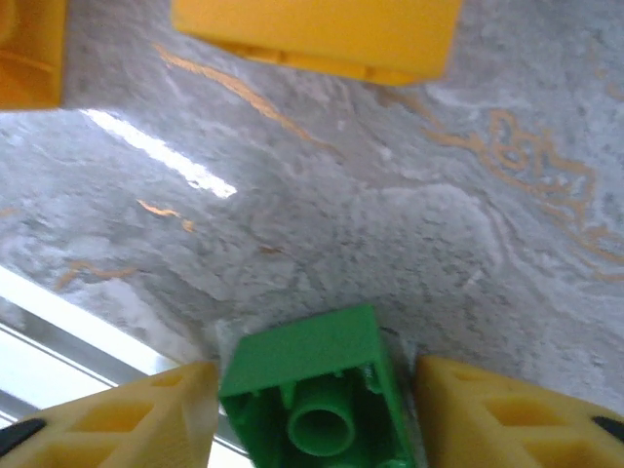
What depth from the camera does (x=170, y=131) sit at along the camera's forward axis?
0.078m

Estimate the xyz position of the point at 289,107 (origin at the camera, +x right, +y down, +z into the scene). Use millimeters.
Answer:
(-5, -25, 75)

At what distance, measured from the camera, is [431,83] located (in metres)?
0.072

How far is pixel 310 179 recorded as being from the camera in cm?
7.9

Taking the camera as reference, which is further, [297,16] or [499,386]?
[499,386]

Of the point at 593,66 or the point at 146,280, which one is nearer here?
the point at 593,66

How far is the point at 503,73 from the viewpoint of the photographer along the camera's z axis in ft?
0.230

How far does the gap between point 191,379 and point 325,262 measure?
0.123 ft

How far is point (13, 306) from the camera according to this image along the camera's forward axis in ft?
0.312

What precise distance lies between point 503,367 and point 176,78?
0.098m

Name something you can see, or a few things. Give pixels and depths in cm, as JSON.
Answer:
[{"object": "green brick", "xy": [292, 361], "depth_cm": 8.0}]

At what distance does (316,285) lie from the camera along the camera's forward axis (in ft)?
0.286

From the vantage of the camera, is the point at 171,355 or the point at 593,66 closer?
the point at 593,66

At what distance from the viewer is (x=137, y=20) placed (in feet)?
0.234

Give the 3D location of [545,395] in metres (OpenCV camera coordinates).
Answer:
(0.043, 0.030, 0.070)

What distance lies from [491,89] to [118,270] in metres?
0.089

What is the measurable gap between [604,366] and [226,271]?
0.300 feet

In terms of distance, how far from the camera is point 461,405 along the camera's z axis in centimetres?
6.7
